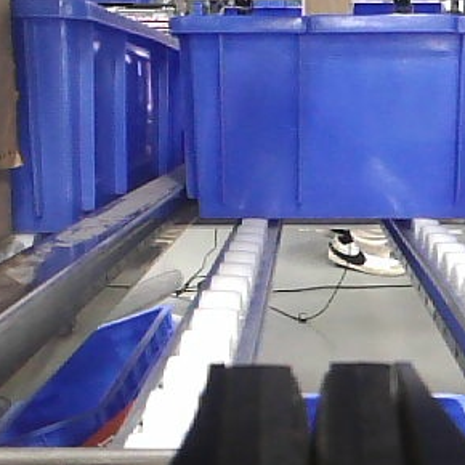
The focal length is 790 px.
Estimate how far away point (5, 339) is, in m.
0.37
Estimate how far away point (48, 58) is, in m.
0.55
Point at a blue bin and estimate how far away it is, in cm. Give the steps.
Location: (380, 114)
Endpoints: (381, 15), (381, 218)
Apparent size = 218 − 15 = 203 px
Physical size ≈ 17.5 cm
Depth = focal length × physical size ÷ apparent size = 790 × 17.5 ÷ 203 = 68.1 cm
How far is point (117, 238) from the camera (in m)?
0.56
